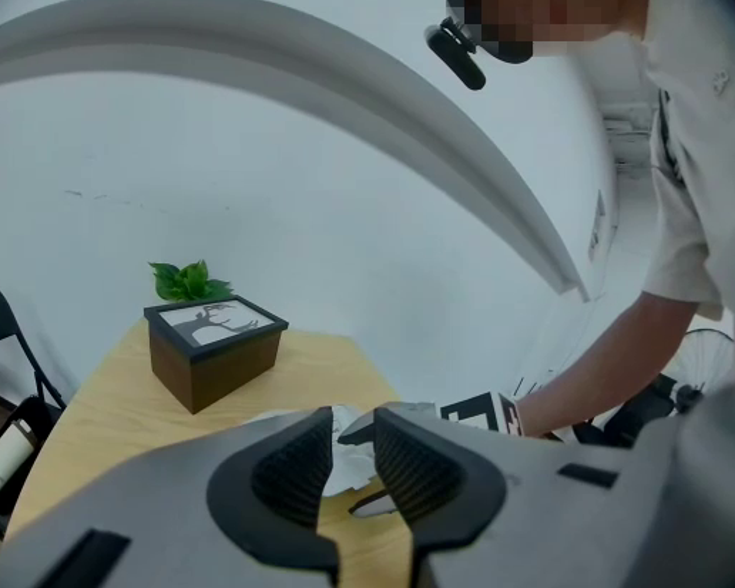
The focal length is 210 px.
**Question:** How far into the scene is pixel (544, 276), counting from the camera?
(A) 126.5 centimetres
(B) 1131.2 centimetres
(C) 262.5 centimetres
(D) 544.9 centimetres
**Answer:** A

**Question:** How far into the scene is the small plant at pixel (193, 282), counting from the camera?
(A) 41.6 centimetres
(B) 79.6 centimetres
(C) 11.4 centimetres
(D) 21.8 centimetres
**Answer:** A

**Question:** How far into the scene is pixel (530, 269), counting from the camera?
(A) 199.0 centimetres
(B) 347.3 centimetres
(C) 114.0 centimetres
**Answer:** C

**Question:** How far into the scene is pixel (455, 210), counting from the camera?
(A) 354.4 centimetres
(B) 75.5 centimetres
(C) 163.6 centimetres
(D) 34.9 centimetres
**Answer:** B

